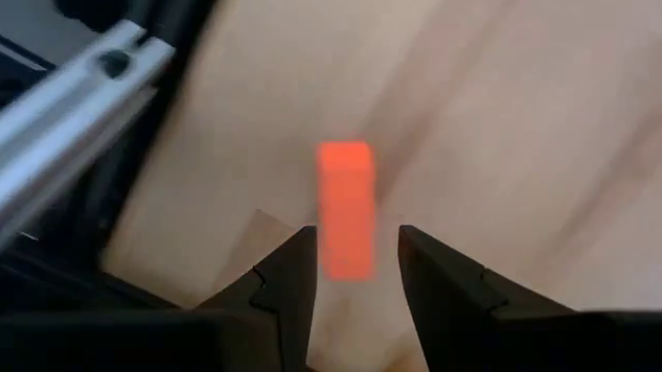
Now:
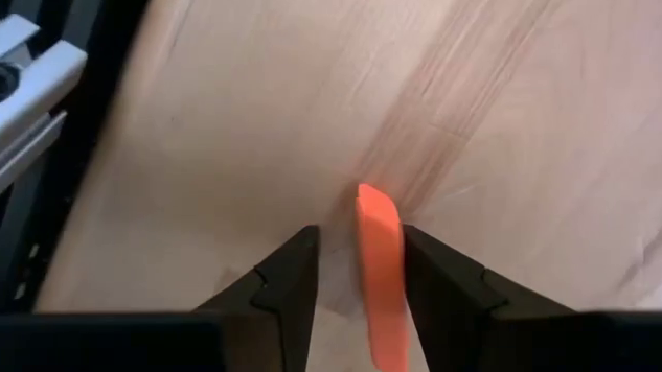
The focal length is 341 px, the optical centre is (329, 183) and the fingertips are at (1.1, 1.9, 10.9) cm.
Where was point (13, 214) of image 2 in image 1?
[107, 165]
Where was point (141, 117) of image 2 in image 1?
[201, 96]
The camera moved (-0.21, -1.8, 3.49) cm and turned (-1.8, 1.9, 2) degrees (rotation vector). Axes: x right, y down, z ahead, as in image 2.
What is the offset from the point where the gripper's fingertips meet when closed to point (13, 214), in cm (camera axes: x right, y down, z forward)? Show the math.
In image 1: (107, 165)
Lens distortion: small
With the camera's turn undone = (107, 165) rotated by (1.8, -1.9, -2) degrees = (89, 162)
Parallax in x = 89 - 13 = 76 px
Pixels from centre = 89 - 329 = -240 px
Depth = (focal length * move right - pixels from centre * move ahead) / parallax = (341 * (-0.21) - (-240) * 3.49) / 76 = (-71.61 - (-837.6)) / 76 = 765.99 / 76 = 10.1 cm
Right of the camera = (x - centre x) * depth / focal length = (13 - 329) * 10.1 / 341 = -9.4 cm
Down from the camera = (y - centre y) * depth / focal length = (214 - 183) * 10.1 / 341 = 0.9 cm
Offset = (right, down, depth) - fingertips = (-9.4, 0.9, 10.1) - (1.1, 1.9, 10.9) = (-10.5, -1.0, -0.8) cm
Between the fingers? no
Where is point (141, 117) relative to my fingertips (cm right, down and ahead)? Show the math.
In image 1: (201, 96)
Lens distortion: small
With the camera's turn undone = (201, 96) rotated by (1.8, -1.9, -2) degrees = (184, 88)
Parallax in x = 184 - 141 = 43 px
Pixels from centre = 184 - 329 = -145 px
Depth = (focal length * move right - pixels from centre * move ahead) / parallax = (341 * (-0.21) - (-145) * 3.49) / 43 = (-71.61 - (-506.05)) / 43 = 434.44 / 43 = 10.1 cm
Right of the camera = (x - centre x) * depth / focal length = (141 - 329) * 10.1 / 341 = -5.6 cm
Down from the camera = (y - centre y) * depth / focal length = (117 - 183) * 10.1 / 341 = -2.0 cm
Offset = (right, down, depth) - fingertips = (-5.6, -2.0, 10.1) - (1.1, 1.9, 10.9) = (-6.7, -3.9, -0.8) cm
Between the fingers? no
